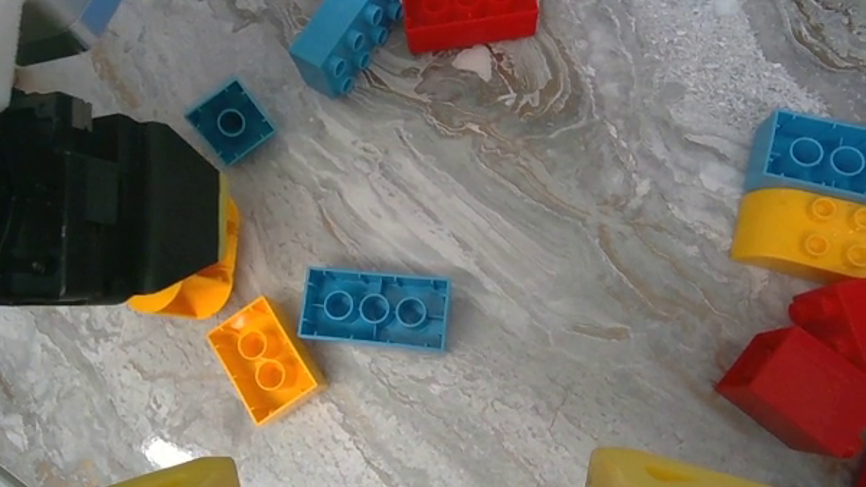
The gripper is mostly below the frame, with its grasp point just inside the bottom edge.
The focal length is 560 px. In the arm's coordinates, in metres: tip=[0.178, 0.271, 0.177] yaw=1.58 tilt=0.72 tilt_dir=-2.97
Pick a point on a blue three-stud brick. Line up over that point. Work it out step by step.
Blue three-stud brick: pixel (376, 309)
Where the gripper would land: (464, 441)
Offset right in the picture ≈ -0.035 m
Offset up in the picture ≈ 0.057 m
Picture right, in the arm's axes = (cos(yaw), sin(yaw)) = (cos(1.58), sin(1.58)) = (-0.009, 1.000)
Picture up, in the arm's axes = (-sin(yaw), cos(yaw)) = (-1.000, -0.009)
Move = offset right × picture right + offset up × picture up = -0.035 × (-0.009, 1.000) + 0.057 × (-1.000, -0.009) = (-0.057, -0.036) m
Target = tip + move = (0.178, 0.271) + (-0.057, -0.036) = (0.121, 0.235) m
Distance to move = √((-0.057)² + (-0.036)²) = 0.067 m
Lined up to begin with (within 0.02 m)? 0.067 ≥ 0.02, so no
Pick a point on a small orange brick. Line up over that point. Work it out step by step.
Small orange brick: pixel (264, 359)
Where the gripper would land: (464, 441)
Offset right in the picture ≈ -0.085 m
Offset up in the picture ≈ 0.036 m
Picture right, in the arm's axes = (cos(yaw), sin(yaw)) = (cos(1.58), sin(1.58)) = (-0.009, 1.000)
Picture up, in the arm's axes = (-sin(yaw), cos(yaw)) = (-1.000, -0.009)
Move = offset right × picture right + offset up × picture up = -0.085 × (-0.009, 1.000) + 0.036 × (-1.000, -0.009) = (-0.035, -0.085) m
Target = tip + move = (0.178, 0.271) + (-0.035, -0.085) = (0.143, 0.186) m
Distance to move = √((-0.035)² + (-0.085)²) = 0.092 m
Lined up to begin with (within 0.02 m)? 0.092 ≥ 0.02, so no
